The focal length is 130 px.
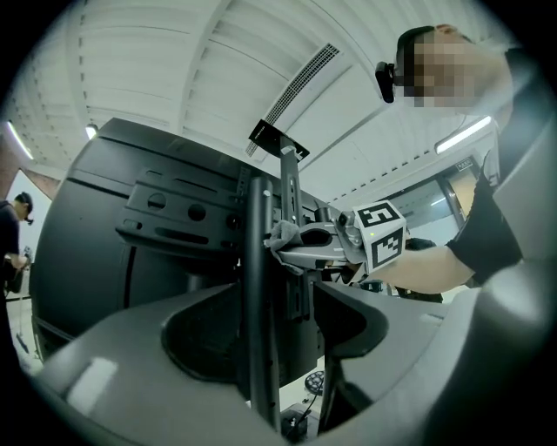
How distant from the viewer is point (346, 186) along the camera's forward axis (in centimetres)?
268.1

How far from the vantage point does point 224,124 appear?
132.4cm

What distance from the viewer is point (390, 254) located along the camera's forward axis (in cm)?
15.3

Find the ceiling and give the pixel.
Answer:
(174, 77)

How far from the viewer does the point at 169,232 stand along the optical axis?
16.7 cm

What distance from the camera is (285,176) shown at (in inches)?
14.74

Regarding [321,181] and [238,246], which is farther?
[321,181]

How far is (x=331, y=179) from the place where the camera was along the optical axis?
244.9cm

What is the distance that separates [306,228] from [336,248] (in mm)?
67

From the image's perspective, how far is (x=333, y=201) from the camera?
3271 millimetres

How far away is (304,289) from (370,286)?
142.93 inches

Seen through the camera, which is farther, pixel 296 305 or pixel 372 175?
pixel 372 175

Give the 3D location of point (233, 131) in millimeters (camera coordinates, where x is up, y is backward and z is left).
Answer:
(1130, -1425, 552)

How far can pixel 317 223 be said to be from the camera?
245mm

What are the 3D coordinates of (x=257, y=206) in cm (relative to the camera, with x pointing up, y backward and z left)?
(2.4, -22.3, 3.5)

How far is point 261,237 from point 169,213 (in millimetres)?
152

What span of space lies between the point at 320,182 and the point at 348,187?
758mm

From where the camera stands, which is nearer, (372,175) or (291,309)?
(291,309)
